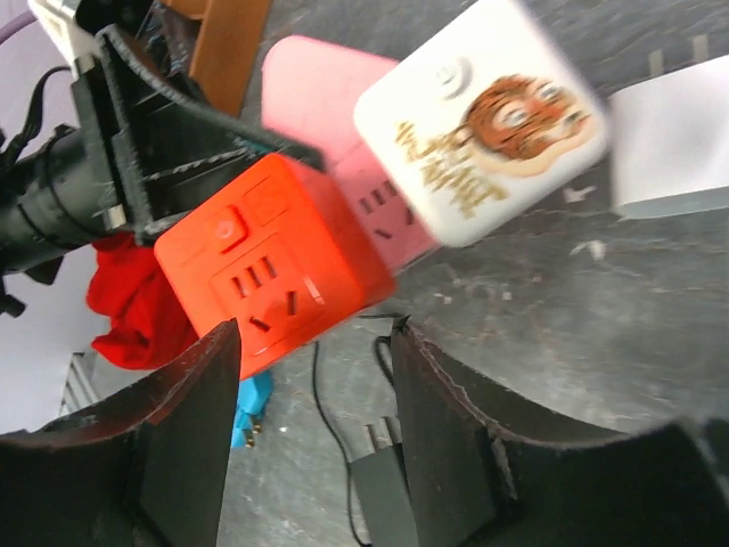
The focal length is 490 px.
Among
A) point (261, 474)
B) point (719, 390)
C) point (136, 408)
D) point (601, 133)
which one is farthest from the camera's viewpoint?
point (261, 474)

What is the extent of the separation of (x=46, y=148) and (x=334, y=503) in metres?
0.250

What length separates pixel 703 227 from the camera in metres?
0.182

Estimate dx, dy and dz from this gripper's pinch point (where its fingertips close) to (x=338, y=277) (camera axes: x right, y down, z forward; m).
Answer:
(0.007, -0.016, 0.006)

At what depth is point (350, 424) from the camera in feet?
0.936

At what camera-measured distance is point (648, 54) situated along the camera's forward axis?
0.201 metres

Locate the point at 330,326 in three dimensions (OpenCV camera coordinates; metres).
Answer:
(-0.011, 0.017, 0.156)

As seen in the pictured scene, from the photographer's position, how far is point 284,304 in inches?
6.25

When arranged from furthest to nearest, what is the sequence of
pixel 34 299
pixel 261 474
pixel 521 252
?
pixel 34 299, pixel 261 474, pixel 521 252

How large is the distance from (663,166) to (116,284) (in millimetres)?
401

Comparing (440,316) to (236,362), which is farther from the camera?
(440,316)

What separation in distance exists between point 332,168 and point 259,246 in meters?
0.059

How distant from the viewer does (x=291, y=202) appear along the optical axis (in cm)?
15.7

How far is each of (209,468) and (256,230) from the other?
0.261 ft

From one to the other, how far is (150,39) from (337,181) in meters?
0.323

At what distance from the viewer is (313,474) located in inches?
11.85

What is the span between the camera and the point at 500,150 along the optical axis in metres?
0.141

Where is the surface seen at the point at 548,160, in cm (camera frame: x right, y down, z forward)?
(5.0, -3.1, 13.8)

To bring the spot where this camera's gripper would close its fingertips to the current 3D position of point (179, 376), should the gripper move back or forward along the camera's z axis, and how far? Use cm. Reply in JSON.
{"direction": "back", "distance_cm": 5.4}

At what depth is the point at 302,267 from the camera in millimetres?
157

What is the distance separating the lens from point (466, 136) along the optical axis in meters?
0.143

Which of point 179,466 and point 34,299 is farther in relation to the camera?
point 34,299

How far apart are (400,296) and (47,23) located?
23.2cm

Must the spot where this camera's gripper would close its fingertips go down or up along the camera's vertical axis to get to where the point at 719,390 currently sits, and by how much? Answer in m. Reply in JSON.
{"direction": "down", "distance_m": 0.022}

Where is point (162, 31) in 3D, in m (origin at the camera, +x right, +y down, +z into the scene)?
(-0.167, -0.200, 0.391)

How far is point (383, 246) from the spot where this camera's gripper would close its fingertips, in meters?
0.046

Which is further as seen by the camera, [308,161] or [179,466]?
[308,161]
